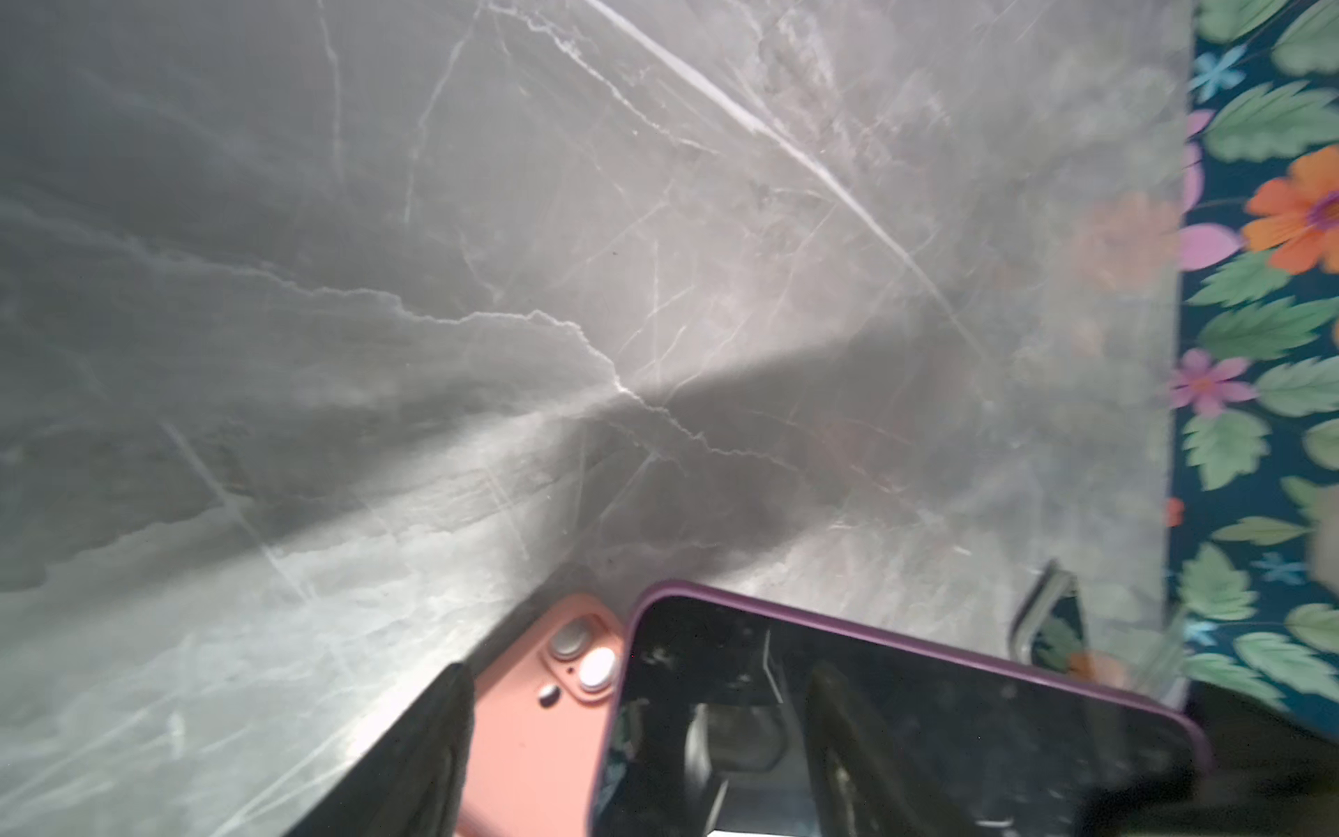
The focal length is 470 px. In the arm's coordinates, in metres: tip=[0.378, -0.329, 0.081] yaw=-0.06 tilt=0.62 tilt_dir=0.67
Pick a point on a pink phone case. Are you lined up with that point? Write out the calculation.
Pink phone case: pixel (671, 588)
Where the gripper would land if lowered straight down: (541, 576)
Gap right in the image ≈ 0.017 m
Gap up in the image ≈ 0.011 m, after correcting for the viewing angle (in raw pixels, the point is below the landing spot)
Image right, in the arm's axes = (cos(yaw), sin(yaw)) = (cos(-0.06), sin(-0.06)) = (0.998, -0.060)
Image up, in the arm's axes = (-sin(yaw), cos(yaw)) = (0.060, 0.998)
Move = gap right × image right + gap up × image up = 0.017 × (0.998, -0.060) + 0.011 × (0.060, 0.998) = (0.018, 0.010) m
New position = tip + move = (0.378, -0.329) + (0.018, 0.010) = (0.396, -0.319) m
Distance to move = √(0.018² + 0.010²) = 0.021 m
Lined up (within 0.02 m)? 0.021 ≥ 0.02, so no
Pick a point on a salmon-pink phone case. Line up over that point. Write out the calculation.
Salmon-pink phone case: pixel (537, 754)
Where the gripper would land if lowered straight down: (541, 576)
Gap right in the image ≈ -0.003 m
Gap up in the image ≈ -0.058 m
Image right, in the arm's axes = (cos(yaw), sin(yaw)) = (cos(-0.06), sin(-0.06)) = (0.998, -0.060)
Image up, in the arm's axes = (-sin(yaw), cos(yaw)) = (0.060, 0.998)
Move = gap right × image right + gap up × image up = -0.003 × (0.998, -0.060) + (-0.058) × (0.060, 0.998) = (-0.006, -0.058) m
New position = tip + move = (0.378, -0.329) + (-0.006, -0.058) = (0.372, -0.387) m
Distance to move = √((-0.006)² + (-0.058)²) = 0.058 m
Lined up before the move (within 0.02 m)? 0.058 ≥ 0.02, so no
